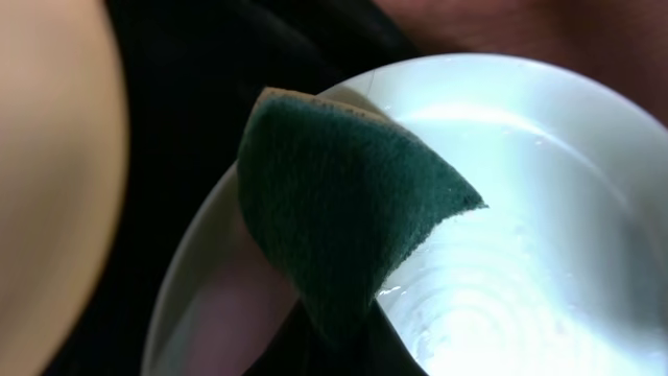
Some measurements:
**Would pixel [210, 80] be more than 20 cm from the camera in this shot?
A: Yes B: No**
B

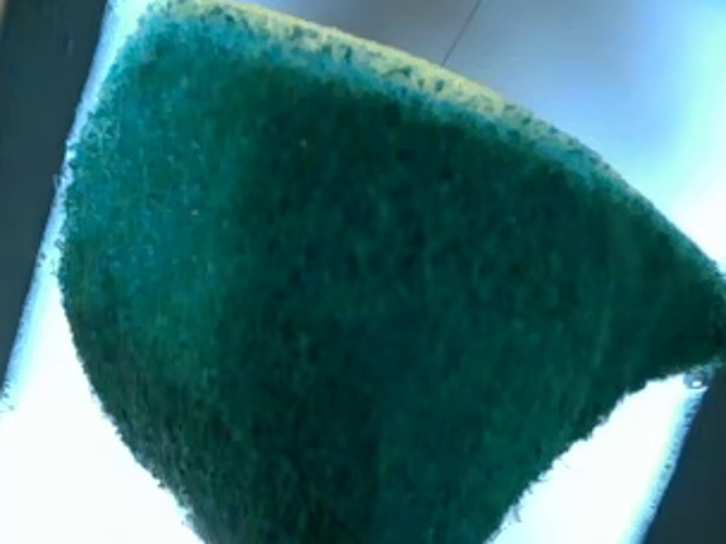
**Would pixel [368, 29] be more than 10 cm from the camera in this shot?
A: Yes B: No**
A

